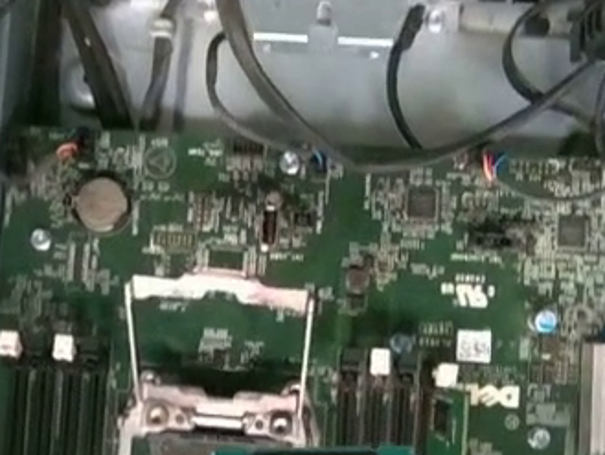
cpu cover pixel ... (219, 343)
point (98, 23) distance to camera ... 30.7 cm
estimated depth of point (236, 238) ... 28.1 cm
